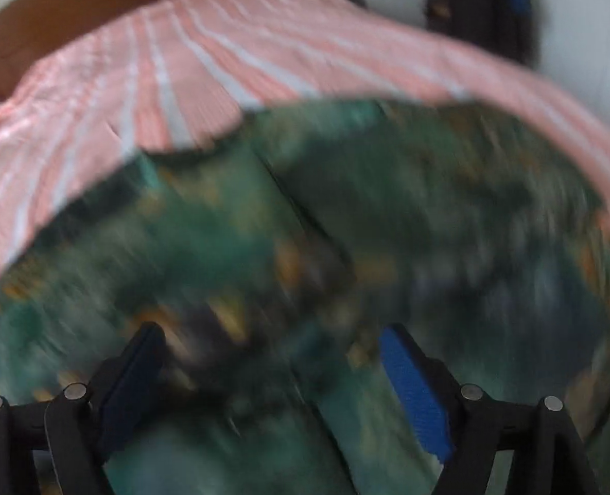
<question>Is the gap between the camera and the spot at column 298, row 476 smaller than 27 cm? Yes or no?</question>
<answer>Yes.</answer>
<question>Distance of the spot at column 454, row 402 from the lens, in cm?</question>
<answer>7.0 cm.</answer>
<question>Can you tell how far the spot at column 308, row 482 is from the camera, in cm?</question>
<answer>11.0 cm.</answer>
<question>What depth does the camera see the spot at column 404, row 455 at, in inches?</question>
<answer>4.5 in.</answer>
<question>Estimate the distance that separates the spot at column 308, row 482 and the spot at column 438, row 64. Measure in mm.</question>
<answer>568 mm.</answer>
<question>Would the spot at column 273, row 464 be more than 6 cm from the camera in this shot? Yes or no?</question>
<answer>Yes.</answer>
